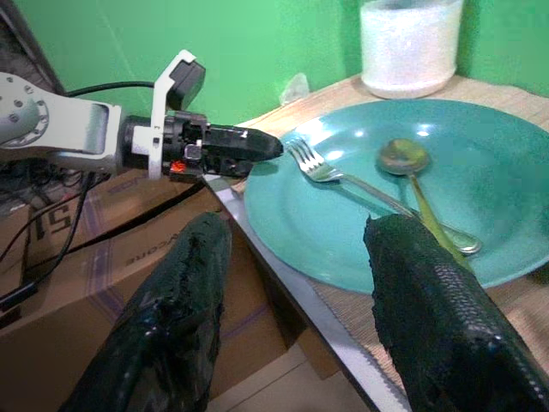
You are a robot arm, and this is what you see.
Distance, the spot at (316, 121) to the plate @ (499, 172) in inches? 6.6
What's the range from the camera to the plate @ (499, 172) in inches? 10.2
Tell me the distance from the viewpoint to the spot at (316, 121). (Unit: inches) 13.9
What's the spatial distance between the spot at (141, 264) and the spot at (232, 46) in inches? 14.4
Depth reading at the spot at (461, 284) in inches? 2.5
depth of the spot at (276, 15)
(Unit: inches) 16.6
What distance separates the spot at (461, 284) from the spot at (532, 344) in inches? 6.7
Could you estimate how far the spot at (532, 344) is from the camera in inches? 7.3
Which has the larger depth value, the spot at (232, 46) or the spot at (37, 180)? spot at (37, 180)
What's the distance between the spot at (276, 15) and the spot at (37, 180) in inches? 35.4
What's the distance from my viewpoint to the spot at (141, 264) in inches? 22.3
